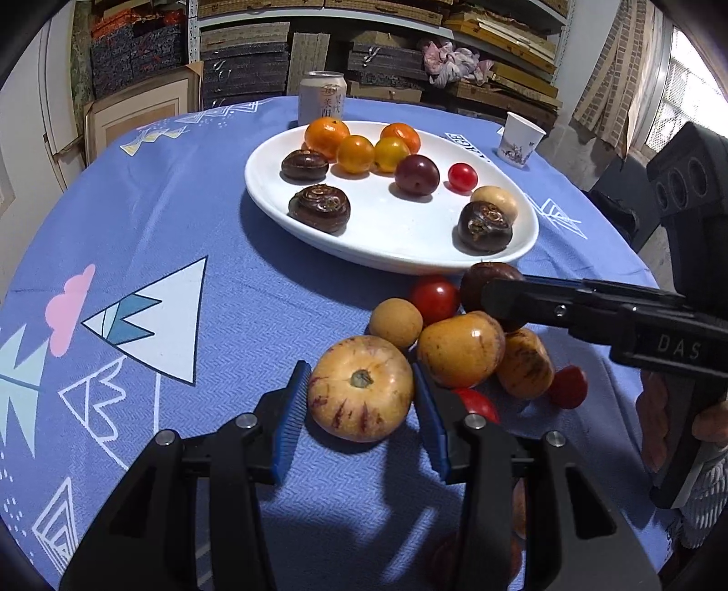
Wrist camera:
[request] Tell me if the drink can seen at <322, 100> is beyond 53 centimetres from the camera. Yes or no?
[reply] No.
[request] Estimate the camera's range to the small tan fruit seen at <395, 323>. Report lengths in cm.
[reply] It's 13.7 centimetres away.
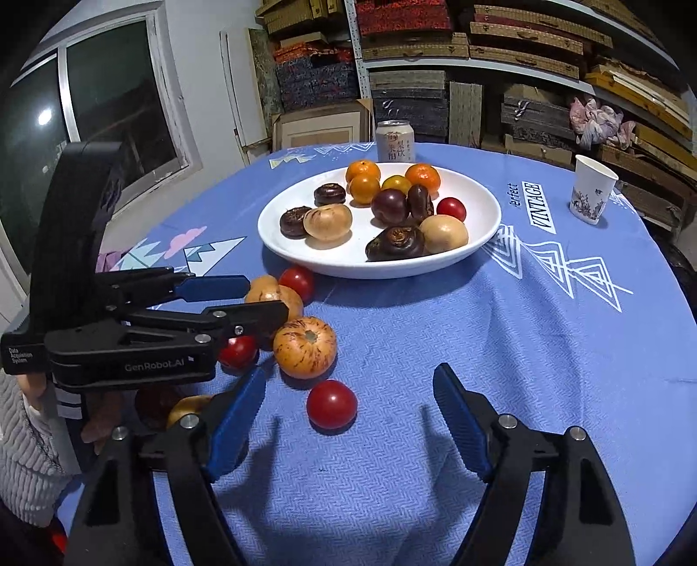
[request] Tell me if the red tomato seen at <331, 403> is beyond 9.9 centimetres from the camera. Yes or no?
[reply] Yes.
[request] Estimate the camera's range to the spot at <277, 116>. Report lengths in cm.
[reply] It's 135.8 centimetres away.
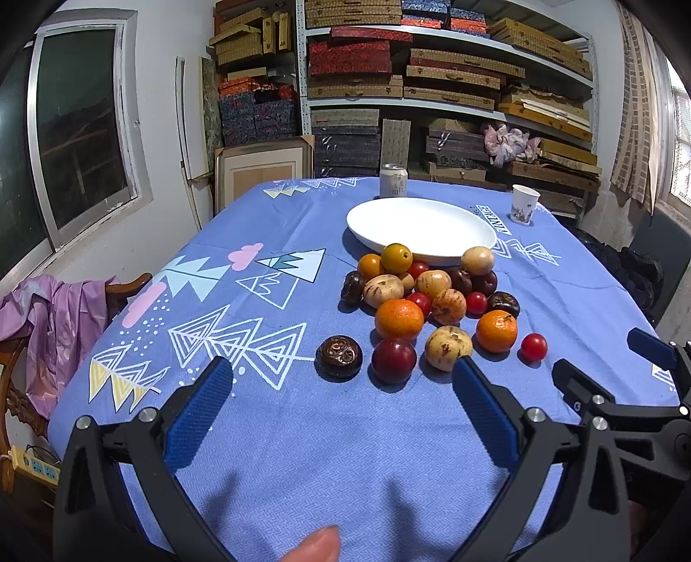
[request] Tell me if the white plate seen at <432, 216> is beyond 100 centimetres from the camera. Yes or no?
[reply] No.
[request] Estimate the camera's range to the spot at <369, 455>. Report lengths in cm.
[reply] It's 16.9 centimetres away.
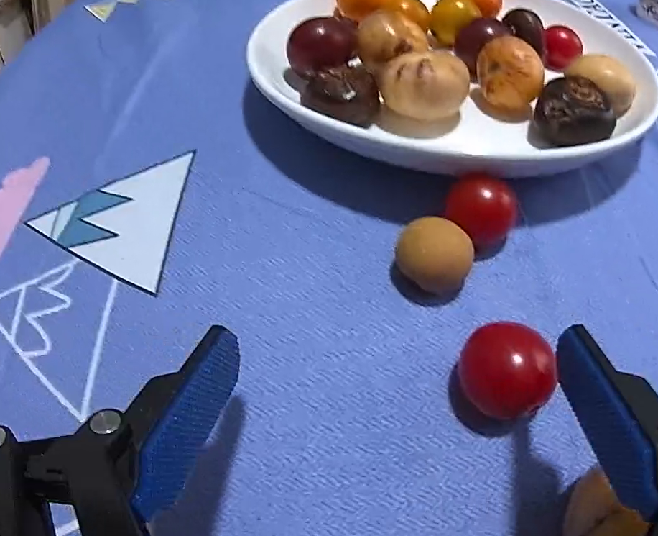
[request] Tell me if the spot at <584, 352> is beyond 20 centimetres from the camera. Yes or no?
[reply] No.
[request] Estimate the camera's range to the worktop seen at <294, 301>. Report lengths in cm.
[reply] It's 17.3 centimetres away.
